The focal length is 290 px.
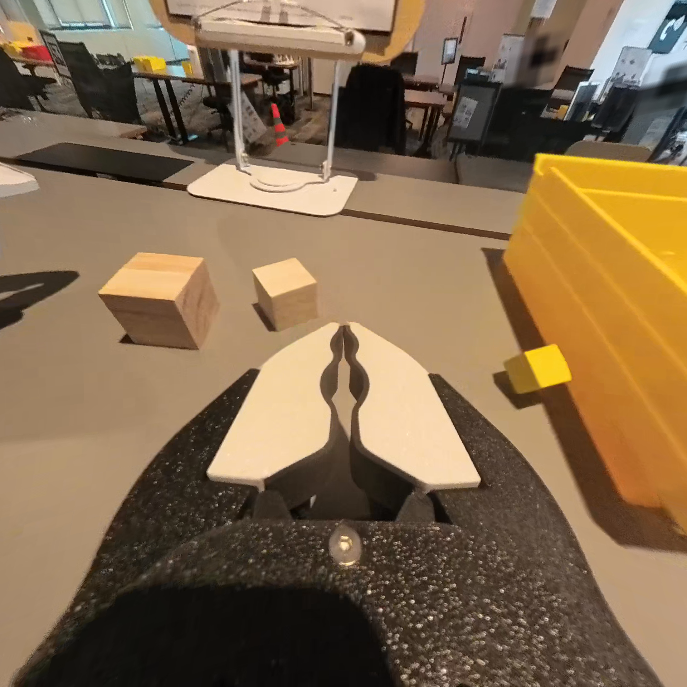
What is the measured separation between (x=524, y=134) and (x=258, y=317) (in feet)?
8.086

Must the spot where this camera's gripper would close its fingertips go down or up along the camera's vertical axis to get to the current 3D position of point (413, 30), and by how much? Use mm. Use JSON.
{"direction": "up", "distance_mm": 348}

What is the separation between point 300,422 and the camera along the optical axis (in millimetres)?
75

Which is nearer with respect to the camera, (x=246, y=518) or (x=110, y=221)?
(x=246, y=518)

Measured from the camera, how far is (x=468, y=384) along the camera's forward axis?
0.715 ft

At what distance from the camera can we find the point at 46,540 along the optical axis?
142 millimetres

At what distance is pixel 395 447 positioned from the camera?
0.069m

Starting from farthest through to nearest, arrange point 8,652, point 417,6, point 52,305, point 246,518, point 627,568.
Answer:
point 417,6 → point 52,305 → point 627,568 → point 8,652 → point 246,518

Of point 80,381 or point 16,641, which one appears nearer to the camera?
point 16,641

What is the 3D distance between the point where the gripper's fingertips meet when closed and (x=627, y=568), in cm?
19.2

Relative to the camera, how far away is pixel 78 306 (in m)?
0.249

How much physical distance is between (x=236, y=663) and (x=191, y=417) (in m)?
0.173

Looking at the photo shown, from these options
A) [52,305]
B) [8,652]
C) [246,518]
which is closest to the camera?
[246,518]

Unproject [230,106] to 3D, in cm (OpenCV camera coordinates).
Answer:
(-135.0, -284.0, 344.8)

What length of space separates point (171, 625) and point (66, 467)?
0.184 m

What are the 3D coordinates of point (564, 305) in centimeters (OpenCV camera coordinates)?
(17.4, -3.0, 22.6)

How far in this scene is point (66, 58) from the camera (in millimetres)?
2618

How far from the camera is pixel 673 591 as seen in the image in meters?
0.142

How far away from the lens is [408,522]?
5.2cm

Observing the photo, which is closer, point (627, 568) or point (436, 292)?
point (627, 568)

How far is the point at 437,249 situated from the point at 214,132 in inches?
213.75

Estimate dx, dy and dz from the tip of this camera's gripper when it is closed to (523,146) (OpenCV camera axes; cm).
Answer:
(121.2, -131.6, 179.5)

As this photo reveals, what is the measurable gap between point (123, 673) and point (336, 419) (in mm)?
157

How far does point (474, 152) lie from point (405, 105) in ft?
4.254

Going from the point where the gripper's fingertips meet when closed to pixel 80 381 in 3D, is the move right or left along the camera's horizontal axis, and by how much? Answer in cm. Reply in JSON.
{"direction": "left", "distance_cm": 18.3}

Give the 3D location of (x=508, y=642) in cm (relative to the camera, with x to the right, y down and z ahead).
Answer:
(2.2, 4.1, 3.9)

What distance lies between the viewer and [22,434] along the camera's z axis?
0.174 metres
